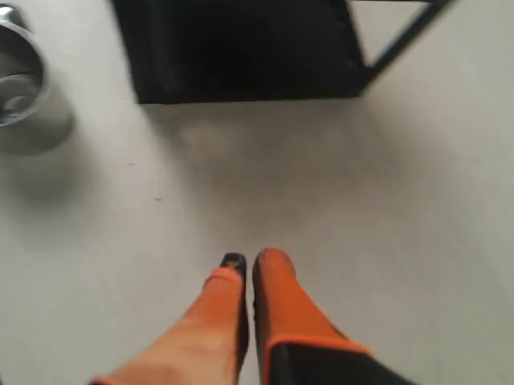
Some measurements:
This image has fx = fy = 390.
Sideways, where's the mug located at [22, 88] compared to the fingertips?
20 centimetres to the left

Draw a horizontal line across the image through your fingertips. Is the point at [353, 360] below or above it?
below

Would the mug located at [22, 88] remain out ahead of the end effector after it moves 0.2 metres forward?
yes

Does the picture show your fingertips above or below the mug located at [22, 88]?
below

